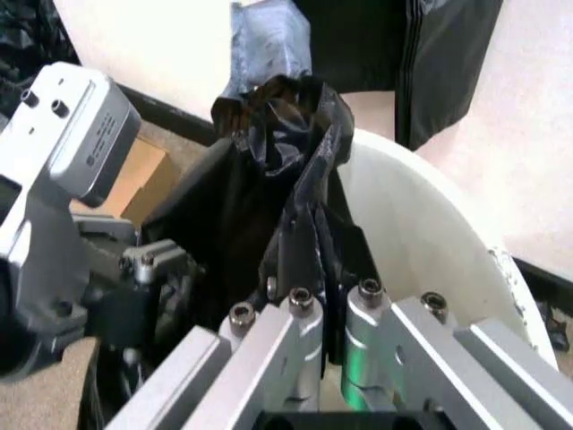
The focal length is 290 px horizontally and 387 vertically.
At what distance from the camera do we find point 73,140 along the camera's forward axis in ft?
0.368

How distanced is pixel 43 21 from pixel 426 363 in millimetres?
884

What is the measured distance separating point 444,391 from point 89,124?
135 mm

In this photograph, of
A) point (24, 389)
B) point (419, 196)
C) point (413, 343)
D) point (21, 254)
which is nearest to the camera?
point (413, 343)

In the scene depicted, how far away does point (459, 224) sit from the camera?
0.206 m

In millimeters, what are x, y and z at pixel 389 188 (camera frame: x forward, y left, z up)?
(246, -92, 17)

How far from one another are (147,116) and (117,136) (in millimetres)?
570

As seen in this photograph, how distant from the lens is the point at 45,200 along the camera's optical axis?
10.9 cm

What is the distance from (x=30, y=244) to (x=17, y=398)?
424 mm

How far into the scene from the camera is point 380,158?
0.783 ft

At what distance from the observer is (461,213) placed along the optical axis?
203 mm

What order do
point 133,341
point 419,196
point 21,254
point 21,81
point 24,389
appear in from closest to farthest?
point 21,254 < point 133,341 < point 419,196 < point 24,389 < point 21,81

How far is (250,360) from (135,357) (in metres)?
0.107

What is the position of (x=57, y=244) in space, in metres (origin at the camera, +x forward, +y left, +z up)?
(0.114, 0.088, -0.009)

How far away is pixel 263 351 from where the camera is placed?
69 mm

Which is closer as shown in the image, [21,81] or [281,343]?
[281,343]

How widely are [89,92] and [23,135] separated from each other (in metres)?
0.026

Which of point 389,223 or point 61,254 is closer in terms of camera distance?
point 61,254

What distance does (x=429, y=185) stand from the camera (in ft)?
0.712

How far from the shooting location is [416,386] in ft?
0.234

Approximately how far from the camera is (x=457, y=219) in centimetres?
20.7

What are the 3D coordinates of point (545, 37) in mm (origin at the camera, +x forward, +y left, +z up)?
(276, -258, 129)

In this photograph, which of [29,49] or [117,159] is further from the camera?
[29,49]
